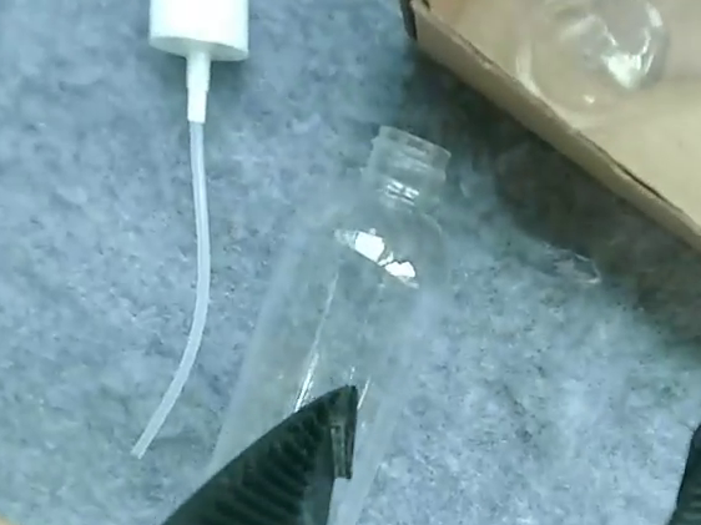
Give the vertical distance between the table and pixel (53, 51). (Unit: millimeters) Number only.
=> 0
